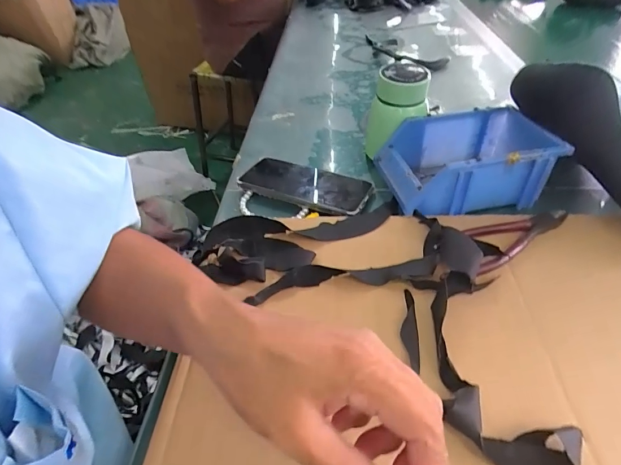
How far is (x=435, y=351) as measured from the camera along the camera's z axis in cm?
28.9

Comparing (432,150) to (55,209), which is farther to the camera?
(432,150)

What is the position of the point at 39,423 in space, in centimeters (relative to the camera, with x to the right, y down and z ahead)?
(-16.4, 11.6, 22.2)

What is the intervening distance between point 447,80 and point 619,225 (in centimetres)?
56.1

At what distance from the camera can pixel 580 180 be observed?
0.468m

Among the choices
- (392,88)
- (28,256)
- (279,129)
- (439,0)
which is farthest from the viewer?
(439,0)

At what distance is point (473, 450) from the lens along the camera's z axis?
0.237m

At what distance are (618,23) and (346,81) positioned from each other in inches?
48.04

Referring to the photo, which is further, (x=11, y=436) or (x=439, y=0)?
(x=439, y=0)

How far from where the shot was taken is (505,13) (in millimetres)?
1684

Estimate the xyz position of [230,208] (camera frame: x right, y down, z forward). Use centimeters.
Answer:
(-11.2, -3.4, 51.5)

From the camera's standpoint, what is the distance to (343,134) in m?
0.597

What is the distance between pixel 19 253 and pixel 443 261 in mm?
325

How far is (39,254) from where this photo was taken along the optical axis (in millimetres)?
209

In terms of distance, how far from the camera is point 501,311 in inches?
12.96

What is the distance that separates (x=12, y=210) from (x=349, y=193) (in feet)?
1.077

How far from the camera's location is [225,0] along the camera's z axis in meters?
1.151

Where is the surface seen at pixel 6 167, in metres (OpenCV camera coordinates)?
(-0.156, -0.034, 0.189)

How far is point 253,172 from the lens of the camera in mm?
489

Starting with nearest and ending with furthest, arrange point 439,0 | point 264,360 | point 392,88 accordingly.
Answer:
point 264,360 → point 392,88 → point 439,0

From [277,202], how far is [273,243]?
89 millimetres

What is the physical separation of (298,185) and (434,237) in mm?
179

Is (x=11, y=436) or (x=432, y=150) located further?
(x=432, y=150)
